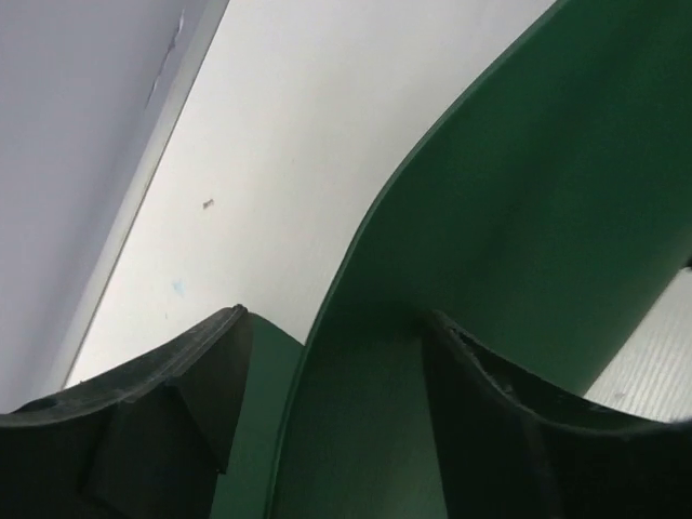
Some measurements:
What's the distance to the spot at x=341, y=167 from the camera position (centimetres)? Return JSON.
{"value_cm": 40.8}

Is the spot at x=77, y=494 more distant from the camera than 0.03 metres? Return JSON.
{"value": true}

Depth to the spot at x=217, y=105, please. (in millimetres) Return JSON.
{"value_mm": 452}

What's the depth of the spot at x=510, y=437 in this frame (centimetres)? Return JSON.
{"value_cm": 6.9}

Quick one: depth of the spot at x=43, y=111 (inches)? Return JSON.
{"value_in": 15.2}

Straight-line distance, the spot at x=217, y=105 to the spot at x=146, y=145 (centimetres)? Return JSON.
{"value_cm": 8.9}

